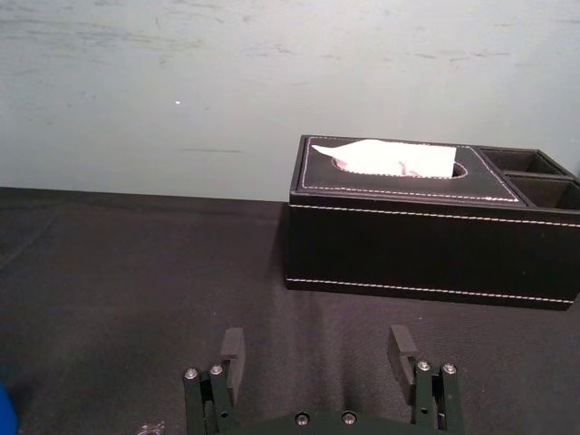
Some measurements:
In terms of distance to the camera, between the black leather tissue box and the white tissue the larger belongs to the white tissue.
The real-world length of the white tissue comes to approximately 10.6 centimeters.
